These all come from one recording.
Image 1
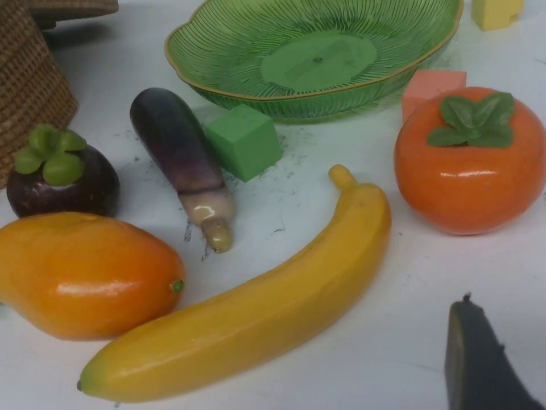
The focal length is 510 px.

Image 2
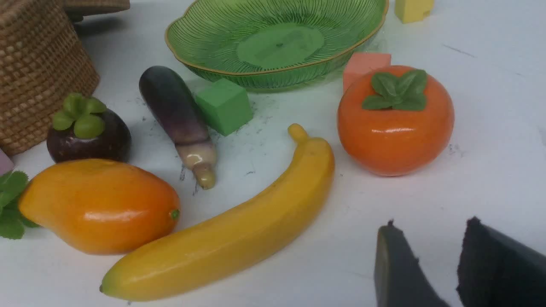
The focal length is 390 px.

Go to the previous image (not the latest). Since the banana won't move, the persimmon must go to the left in the image to meet it.
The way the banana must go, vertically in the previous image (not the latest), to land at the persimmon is up.
